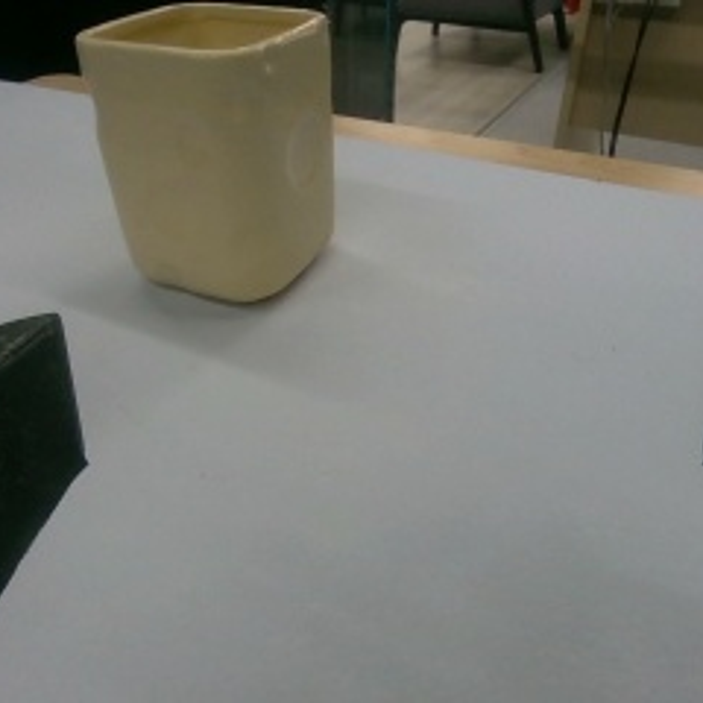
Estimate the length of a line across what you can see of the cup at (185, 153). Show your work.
Real span ~ 9.9 cm
Endpoints: (104, 156), (332, 148)
Span in the image = sqrt((332 - 104)**2 + (156 - 148)**2) = 228 px
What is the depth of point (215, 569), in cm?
18.8
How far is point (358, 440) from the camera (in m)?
0.228
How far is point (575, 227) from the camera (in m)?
0.356
